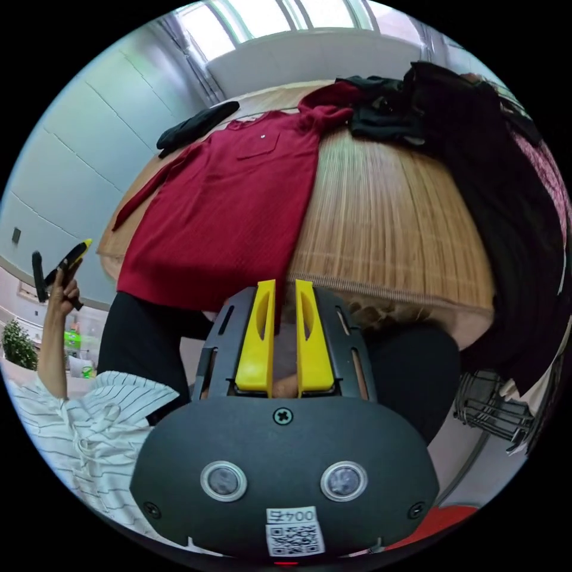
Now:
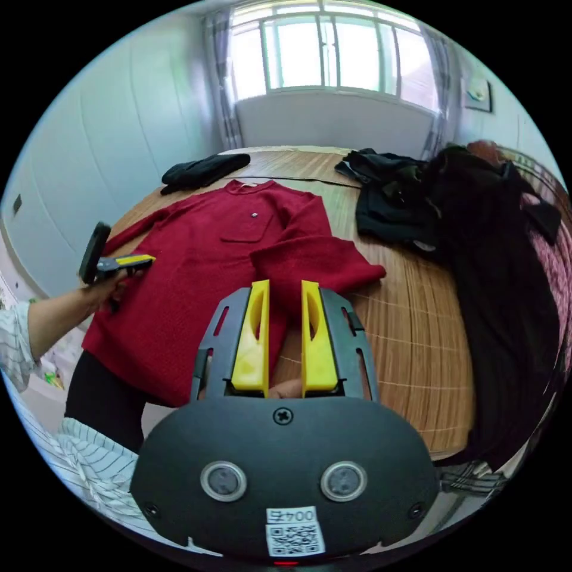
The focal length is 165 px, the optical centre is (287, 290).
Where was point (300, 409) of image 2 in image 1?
on the gripper
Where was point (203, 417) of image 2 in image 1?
on the gripper
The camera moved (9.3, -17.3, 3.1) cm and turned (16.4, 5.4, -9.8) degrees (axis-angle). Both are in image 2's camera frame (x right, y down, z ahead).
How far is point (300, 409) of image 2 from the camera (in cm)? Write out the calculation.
In image 1: it moves with the camera, so can't triangulate
Depth by eye ≈ 4.6 cm
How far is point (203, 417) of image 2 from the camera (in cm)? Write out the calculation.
In image 1: it moves with the camera, so can't triangulate
Depth by eye ≈ 4.2 cm
